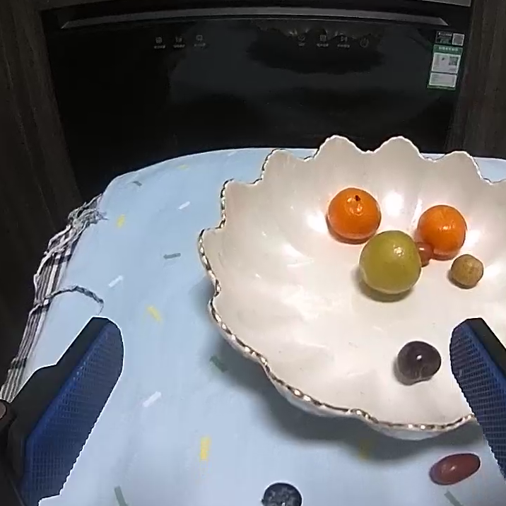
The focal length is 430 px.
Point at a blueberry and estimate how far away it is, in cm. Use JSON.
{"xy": [281, 501], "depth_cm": 19.3}
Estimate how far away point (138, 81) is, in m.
0.558
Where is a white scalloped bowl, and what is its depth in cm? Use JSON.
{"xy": [292, 287], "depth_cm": 32.9}
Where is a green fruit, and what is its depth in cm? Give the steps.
Position in the image: (389, 264)
Edges: (380, 293), (401, 231)
Apparent size = √((401 − 380)² + (293 − 231)²) = 65 px
True size ≈ 4.8 cm
Distance = focal length × true size / apparent size = 430 × 4.8 / 65 = 31.8 cm
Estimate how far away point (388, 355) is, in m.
0.280
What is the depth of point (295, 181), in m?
0.374
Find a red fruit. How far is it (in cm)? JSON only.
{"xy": [454, 468], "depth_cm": 20.3}
